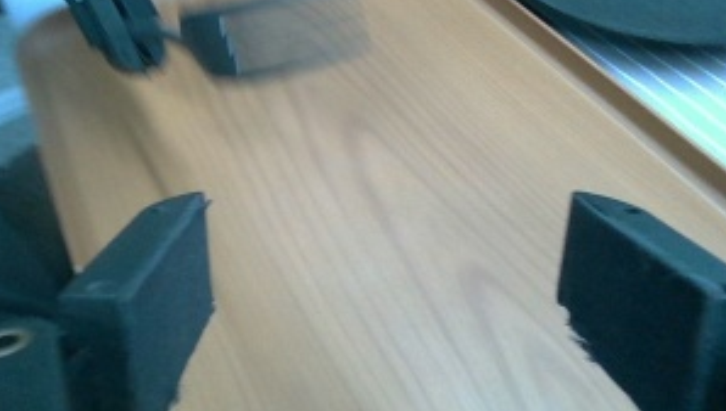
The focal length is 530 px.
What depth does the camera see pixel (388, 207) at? 24.1 centimetres
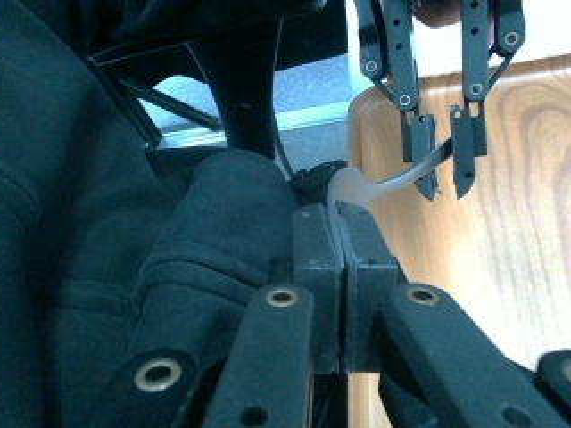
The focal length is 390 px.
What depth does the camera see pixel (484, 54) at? 16.0 centimetres
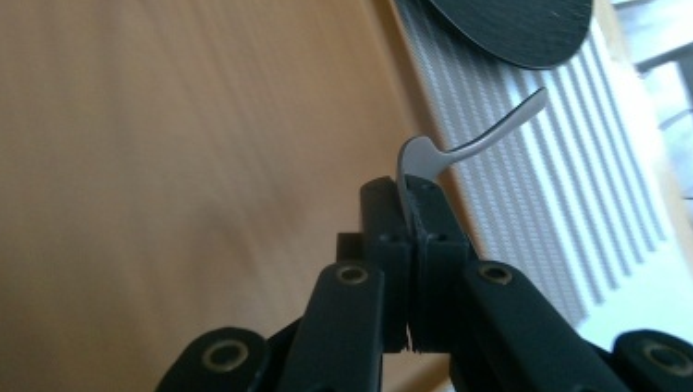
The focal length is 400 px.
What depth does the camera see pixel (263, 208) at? 16.9 centimetres
